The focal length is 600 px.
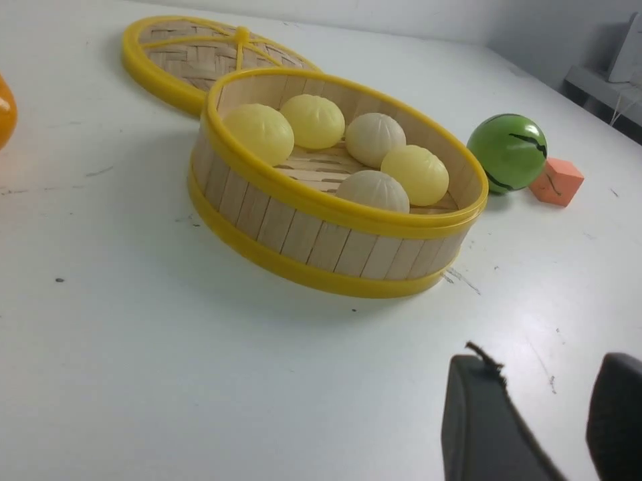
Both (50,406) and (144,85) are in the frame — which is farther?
(144,85)

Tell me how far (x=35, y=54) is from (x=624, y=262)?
0.58 metres

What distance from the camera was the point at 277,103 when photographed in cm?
53.0

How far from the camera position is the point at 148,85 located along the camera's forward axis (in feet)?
1.80

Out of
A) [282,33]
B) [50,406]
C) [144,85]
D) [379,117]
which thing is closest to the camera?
[50,406]

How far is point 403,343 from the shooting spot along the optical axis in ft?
1.26

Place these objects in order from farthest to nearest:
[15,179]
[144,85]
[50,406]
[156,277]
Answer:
[144,85], [15,179], [156,277], [50,406]

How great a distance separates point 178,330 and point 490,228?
328mm

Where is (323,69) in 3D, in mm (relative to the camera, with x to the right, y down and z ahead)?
(3, -215, 762)

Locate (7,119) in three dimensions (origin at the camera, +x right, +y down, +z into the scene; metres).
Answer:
(-0.192, -0.075, 0.370)

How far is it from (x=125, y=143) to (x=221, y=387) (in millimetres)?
242

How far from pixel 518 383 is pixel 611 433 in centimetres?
29.7

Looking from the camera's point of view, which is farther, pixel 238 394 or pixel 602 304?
pixel 602 304

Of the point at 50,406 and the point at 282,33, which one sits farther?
the point at 282,33

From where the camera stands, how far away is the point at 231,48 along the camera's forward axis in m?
0.60

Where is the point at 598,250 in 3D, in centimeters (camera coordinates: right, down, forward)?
(26.6, 1.0, 58.8)

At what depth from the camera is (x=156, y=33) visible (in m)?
0.60

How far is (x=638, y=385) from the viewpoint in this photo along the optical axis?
103 mm

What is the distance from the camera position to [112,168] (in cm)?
43.8

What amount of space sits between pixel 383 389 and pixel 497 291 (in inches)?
6.54

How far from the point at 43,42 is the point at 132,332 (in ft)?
1.24

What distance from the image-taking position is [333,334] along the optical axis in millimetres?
369

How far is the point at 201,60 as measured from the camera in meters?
0.58
